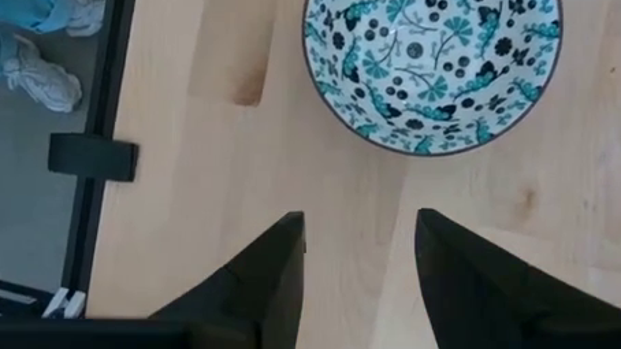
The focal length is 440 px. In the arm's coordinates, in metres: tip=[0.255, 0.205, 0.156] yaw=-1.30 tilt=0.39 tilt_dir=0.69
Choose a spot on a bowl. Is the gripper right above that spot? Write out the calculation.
Bowl: at (431, 17)
Spot straight below the gripper: (376, 183)
Error right in the picture ≈ 0.031 m
Error up in the picture ≈ 0.095 m
Picture right, in the arm's axes = (cos(yaw), sin(yaw)) = (cos(-1.30), sin(-1.30)) = (0.267, -0.964)
Picture up, in the arm's axes = (-sin(yaw), cos(yaw)) = (0.964, 0.267)
Move = error right × picture right + error up × picture up = 0.031 × (0.267, -0.964) + 0.095 × (0.964, 0.267) = (0.100, -0.005) m
New position = tip + move = (0.255, 0.205) + (0.100, -0.005) = (0.355, 0.200) m
Distance to move = √(0.100² + (-0.005)²) = 0.100 m
Lined up (within 0.02 m)? 0.100 ≥ 0.02, so no
